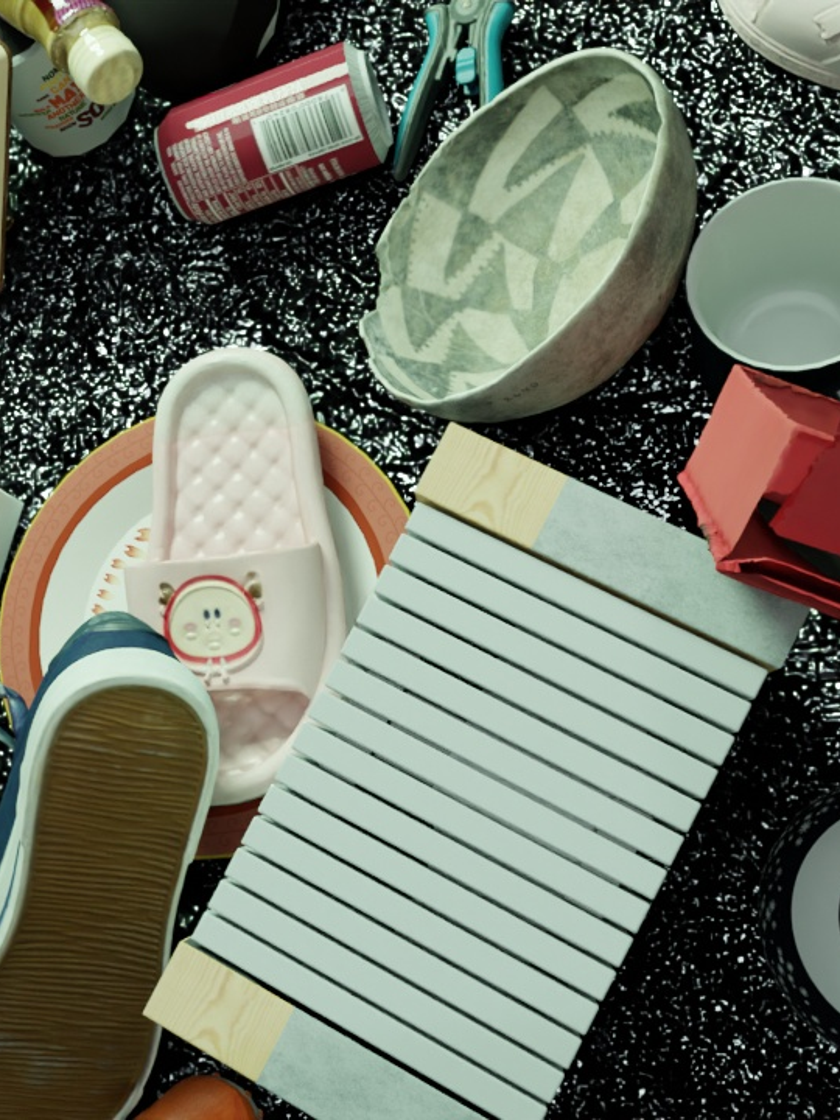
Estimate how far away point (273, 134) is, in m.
0.712
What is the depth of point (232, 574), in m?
0.646
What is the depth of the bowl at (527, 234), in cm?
65.2
